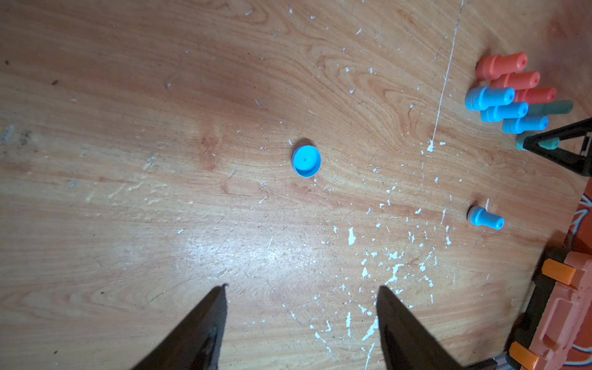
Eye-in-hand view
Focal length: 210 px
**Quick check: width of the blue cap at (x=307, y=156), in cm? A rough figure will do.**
3

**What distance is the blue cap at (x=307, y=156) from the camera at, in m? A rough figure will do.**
0.19

